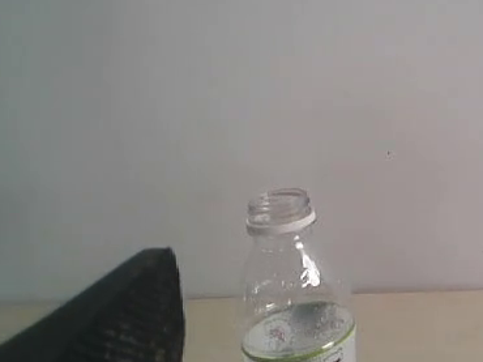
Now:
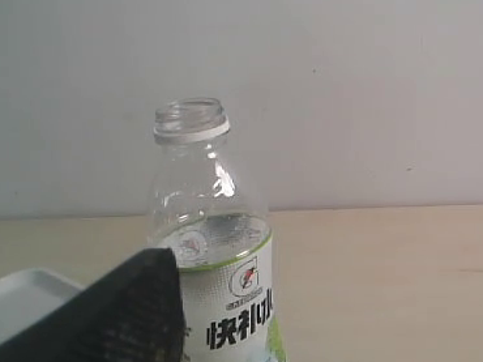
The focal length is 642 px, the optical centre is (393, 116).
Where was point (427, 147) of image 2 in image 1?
out of view
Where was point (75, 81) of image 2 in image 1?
[170, 171]
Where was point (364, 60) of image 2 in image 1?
[441, 144]
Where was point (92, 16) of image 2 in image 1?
[187, 110]
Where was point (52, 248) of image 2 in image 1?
hidden
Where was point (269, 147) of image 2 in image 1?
[349, 231]
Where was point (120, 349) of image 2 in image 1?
on the gripper
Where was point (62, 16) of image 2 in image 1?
[161, 111]
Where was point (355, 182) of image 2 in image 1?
[435, 266]
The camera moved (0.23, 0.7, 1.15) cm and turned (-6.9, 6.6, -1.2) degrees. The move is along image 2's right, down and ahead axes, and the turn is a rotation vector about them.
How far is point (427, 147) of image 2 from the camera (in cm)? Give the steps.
Same point in image 1: out of view, so can't triangulate
Depth by eye ~ 73.2 cm
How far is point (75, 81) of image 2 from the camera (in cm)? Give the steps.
Same point in image 1: (170, 171)
Lens distortion: small
Corrected for the turn = (170, 171) rotated by (6.9, -6.6, 1.2) degrees = (84, 89)
Disparity in x = 84 - 75 = 9 px, too small to triangulate
Depth by eye ~ 74.1 cm
